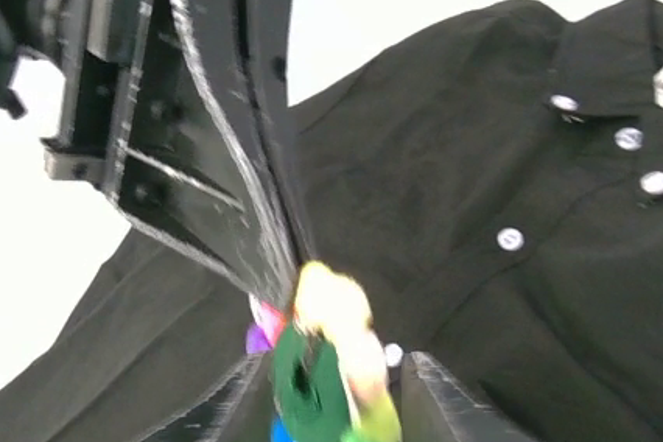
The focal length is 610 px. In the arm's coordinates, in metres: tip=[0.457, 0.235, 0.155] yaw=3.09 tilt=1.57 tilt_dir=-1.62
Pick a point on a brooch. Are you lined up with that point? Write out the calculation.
Brooch: at (329, 385)
Where the gripper would land, going straight down: (361, 387)
Error right in the image ≈ -0.011 m
Error up in the image ≈ 0.005 m
Image right, in the arm's axes = (cos(yaw), sin(yaw)) = (cos(3.09), sin(3.09)) = (-0.999, 0.052)
Image up, in the arm's axes = (-sin(yaw), cos(yaw)) = (-0.052, -0.999)
Move = error right · image right + error up · image up = -0.011 · (-0.999, 0.052) + 0.005 · (-0.052, -0.999) = (0.011, -0.006) m
New position = tip + move = (0.457, 0.235) + (0.011, -0.006) = (0.468, 0.229) m
Length of the move = √(0.011² + (-0.006)²) = 0.013 m
Lined up (within 0.02 m)? 0.013 < 0.02, so yes
